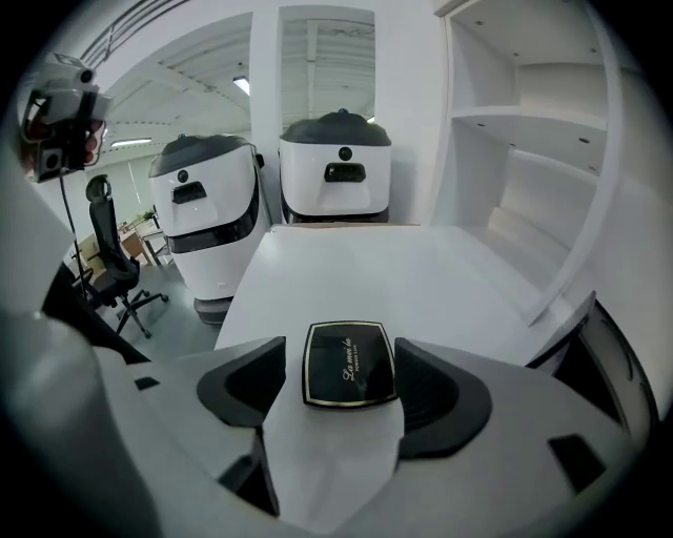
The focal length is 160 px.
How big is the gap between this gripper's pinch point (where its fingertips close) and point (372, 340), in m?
0.04

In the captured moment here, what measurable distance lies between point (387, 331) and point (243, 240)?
777 mm

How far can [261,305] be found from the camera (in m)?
0.17

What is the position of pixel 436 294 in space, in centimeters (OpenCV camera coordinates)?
(12.3, 3.7, 17.8)

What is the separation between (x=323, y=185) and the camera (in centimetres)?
60.3

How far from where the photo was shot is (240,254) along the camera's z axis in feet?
2.38

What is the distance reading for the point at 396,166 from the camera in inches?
32.51

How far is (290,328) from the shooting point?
0.481 ft

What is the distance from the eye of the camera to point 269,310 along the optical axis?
0.16 meters

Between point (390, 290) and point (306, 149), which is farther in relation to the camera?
point (306, 149)

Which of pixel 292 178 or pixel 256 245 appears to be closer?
pixel 292 178

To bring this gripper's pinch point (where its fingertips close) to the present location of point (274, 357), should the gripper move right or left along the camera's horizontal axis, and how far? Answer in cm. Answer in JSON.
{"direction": "left", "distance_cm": 2.6}

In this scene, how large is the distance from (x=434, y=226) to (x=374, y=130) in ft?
1.68

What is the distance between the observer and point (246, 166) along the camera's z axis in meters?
0.64

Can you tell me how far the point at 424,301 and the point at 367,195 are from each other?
59.8 cm

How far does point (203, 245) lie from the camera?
622 mm

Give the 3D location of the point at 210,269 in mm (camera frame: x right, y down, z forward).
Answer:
(-655, 23, 694)

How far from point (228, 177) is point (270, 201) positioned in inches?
23.24

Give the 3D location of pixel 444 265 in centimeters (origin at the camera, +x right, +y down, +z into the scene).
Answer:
(16.8, 0.0, 22.5)

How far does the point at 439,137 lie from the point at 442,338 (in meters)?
0.35

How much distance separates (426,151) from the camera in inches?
22.05

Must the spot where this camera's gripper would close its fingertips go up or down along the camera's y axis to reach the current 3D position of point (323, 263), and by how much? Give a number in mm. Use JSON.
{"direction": "up", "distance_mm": 56}

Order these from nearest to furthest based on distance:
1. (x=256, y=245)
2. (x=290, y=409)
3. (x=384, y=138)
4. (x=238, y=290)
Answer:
(x=290, y=409)
(x=238, y=290)
(x=384, y=138)
(x=256, y=245)

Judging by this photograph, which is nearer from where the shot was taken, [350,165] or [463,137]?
[463,137]

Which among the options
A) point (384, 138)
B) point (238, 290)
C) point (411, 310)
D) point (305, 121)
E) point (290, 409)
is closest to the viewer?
point (290, 409)

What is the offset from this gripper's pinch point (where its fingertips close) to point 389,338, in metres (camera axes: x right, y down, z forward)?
(0.055, 0.016, 0.031)

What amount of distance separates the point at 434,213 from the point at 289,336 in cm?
35.8
